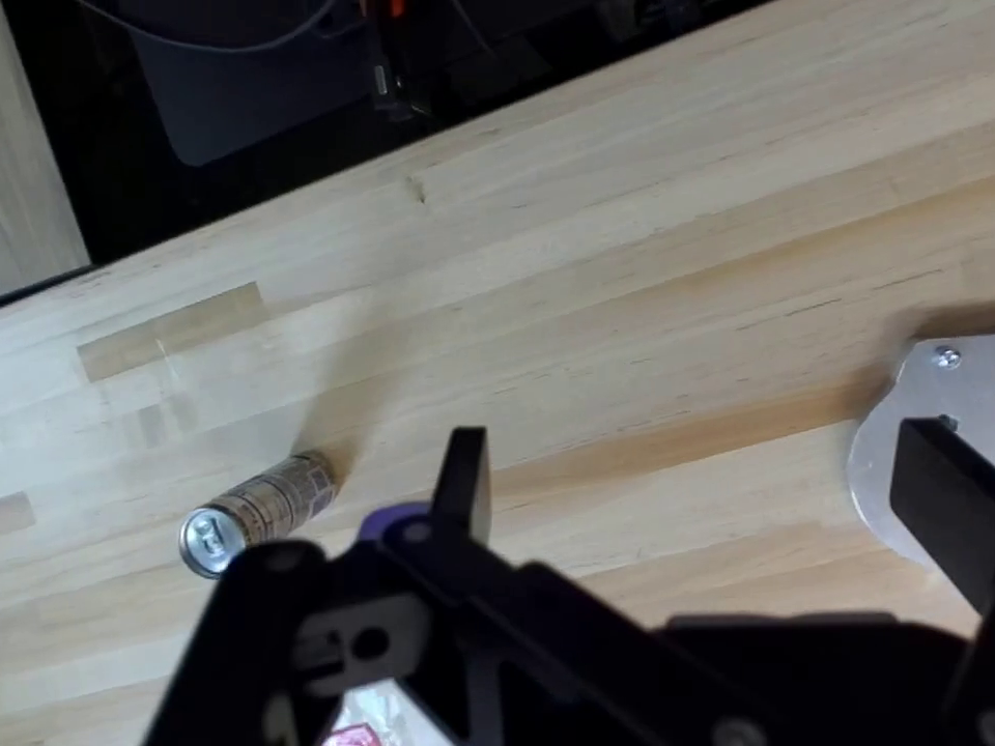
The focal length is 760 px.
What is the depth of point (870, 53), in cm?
50.4
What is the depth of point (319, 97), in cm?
56.3
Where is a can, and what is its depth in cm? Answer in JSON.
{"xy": [258, 513], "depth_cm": 53.1}
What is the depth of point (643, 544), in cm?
59.0
